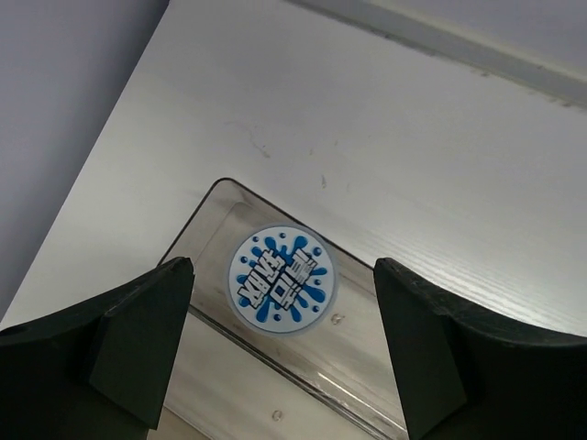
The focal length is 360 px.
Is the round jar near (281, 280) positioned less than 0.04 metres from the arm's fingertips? no
